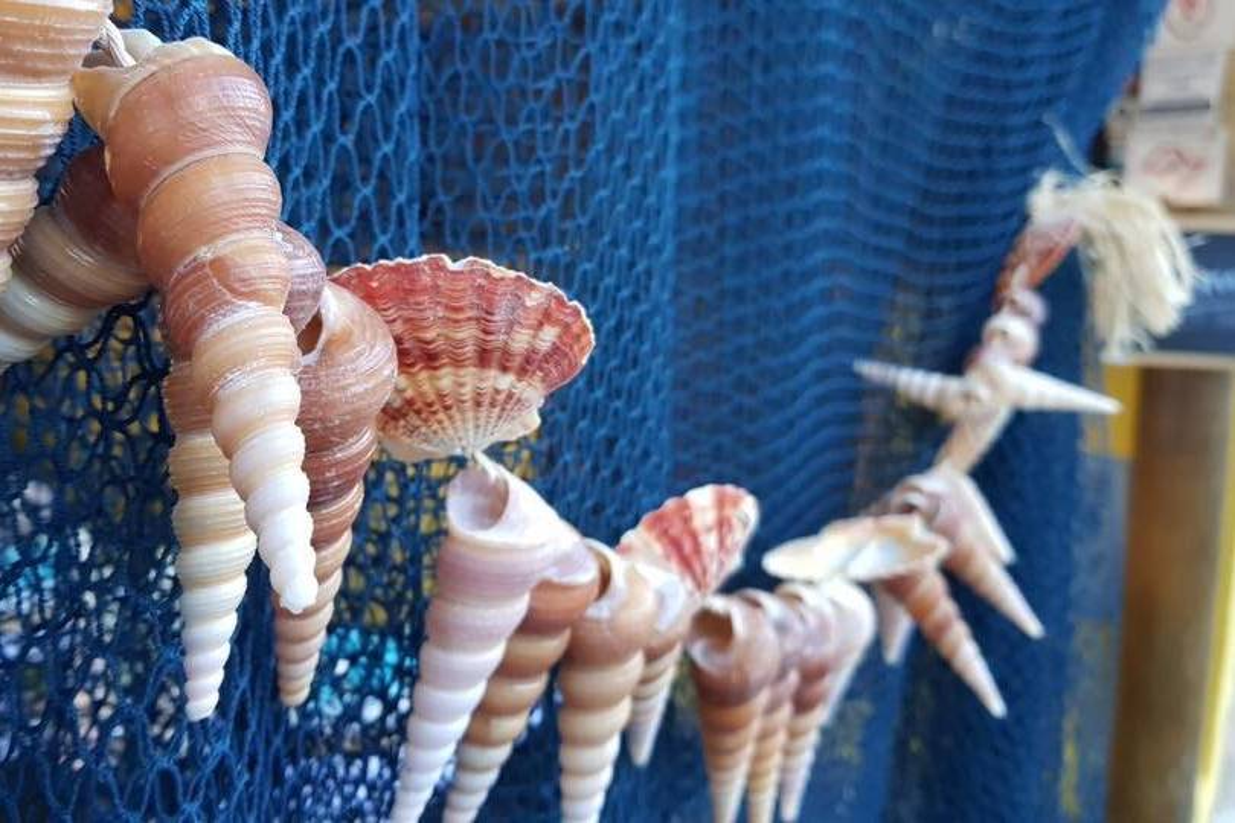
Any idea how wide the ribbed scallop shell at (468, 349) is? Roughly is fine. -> Approx. 6 cm.
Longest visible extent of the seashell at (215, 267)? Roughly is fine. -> Approx. 10 cm.
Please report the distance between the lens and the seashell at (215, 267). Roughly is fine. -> Approx. 30 cm.
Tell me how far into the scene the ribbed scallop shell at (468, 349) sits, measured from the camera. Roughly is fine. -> Approx. 39 cm.
